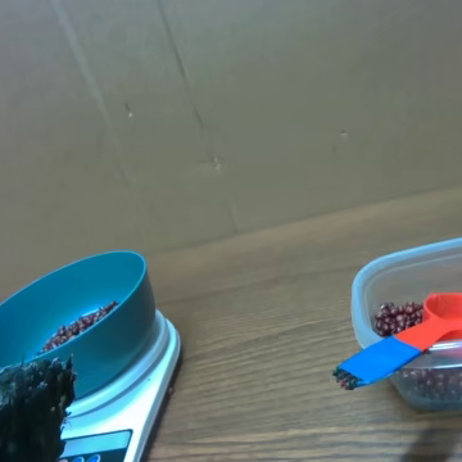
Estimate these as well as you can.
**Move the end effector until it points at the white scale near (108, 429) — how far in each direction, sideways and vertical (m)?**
0.134 m left, 0.212 m down

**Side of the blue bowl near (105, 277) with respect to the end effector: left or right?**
left

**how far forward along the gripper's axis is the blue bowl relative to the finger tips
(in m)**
0.315 m

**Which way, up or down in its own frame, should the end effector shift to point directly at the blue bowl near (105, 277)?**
down

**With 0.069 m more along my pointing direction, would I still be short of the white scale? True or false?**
true

